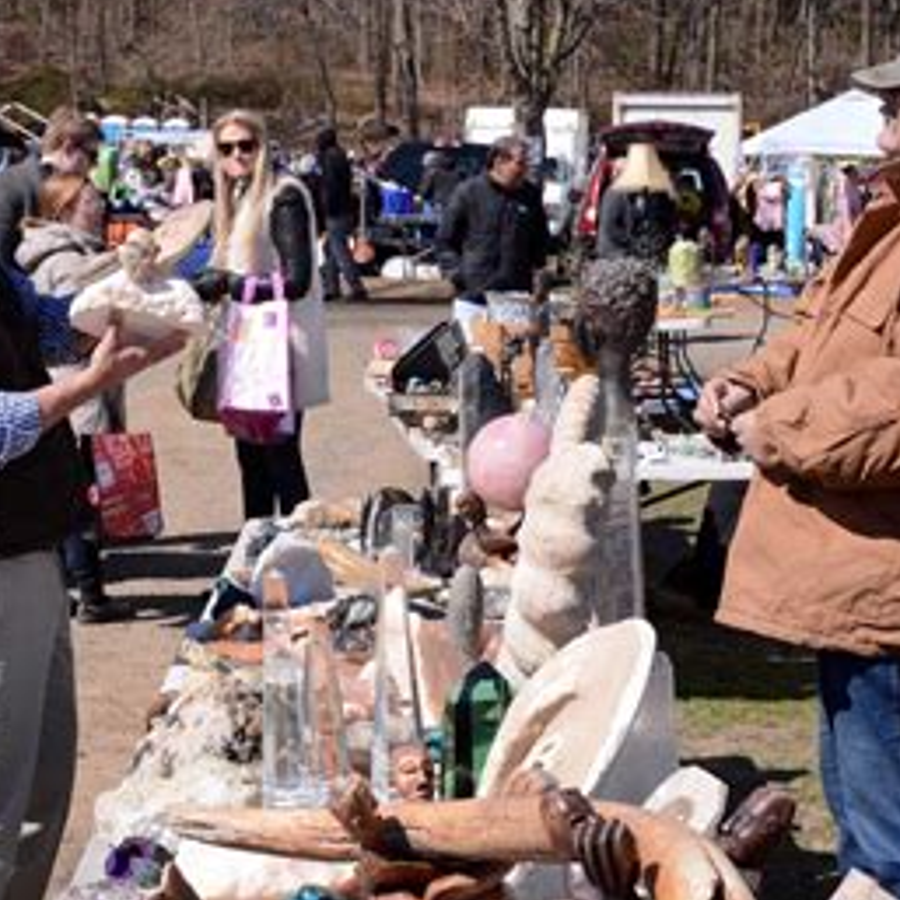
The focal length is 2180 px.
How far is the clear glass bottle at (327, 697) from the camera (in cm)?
360.5
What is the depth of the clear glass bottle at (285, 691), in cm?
358.8
